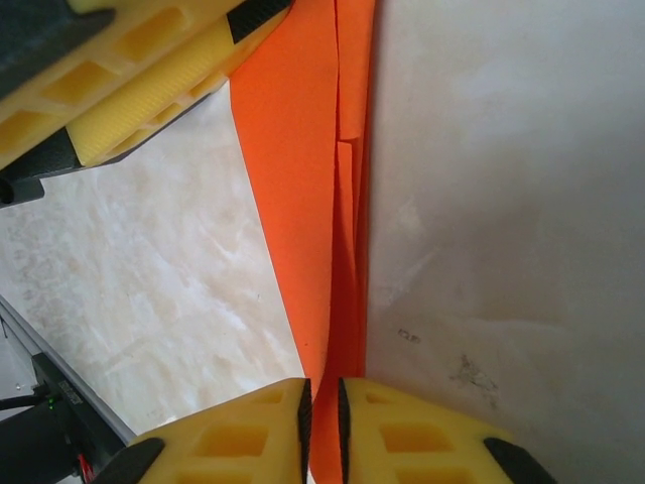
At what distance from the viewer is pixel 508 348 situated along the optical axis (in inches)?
2.84

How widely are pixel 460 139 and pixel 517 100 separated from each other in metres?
0.011

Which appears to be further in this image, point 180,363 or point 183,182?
point 180,363

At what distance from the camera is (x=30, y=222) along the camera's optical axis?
0.979ft

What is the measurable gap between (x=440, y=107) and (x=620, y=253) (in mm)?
37

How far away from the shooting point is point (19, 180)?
0.305ft

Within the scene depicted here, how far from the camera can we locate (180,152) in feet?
0.433

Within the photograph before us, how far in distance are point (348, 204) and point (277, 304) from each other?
0.043 meters

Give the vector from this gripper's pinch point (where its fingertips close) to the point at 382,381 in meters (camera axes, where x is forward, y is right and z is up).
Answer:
(0.001, 0.014, 0.003)

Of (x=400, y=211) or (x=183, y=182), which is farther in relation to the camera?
(x=183, y=182)

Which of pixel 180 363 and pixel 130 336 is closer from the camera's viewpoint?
pixel 180 363

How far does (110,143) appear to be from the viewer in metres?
0.090

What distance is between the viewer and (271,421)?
0.069 m

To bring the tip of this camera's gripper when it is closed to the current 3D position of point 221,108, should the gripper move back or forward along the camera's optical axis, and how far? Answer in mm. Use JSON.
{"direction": "forward", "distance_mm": 19}

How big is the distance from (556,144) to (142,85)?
79 mm

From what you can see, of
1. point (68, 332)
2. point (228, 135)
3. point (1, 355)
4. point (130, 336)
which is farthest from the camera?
point (1, 355)

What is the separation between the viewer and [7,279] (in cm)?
42.5

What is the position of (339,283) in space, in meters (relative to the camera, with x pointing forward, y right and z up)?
(0.094, 0.004, -0.009)

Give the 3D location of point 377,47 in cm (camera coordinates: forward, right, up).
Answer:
(7.6, 1.1, 3.8)

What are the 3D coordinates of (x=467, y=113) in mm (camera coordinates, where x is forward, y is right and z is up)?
(68, 25, 23)

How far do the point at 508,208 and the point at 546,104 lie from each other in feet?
0.055

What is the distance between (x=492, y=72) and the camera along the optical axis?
63 mm

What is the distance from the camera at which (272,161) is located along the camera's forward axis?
0.326ft

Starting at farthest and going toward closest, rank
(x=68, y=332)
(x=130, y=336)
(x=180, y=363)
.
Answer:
(x=68, y=332) → (x=130, y=336) → (x=180, y=363)

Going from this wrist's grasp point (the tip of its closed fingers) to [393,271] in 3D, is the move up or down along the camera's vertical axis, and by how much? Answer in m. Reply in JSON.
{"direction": "up", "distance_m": 0.030}

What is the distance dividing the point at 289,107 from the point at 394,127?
27 mm

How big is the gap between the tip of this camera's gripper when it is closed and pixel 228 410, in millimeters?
28
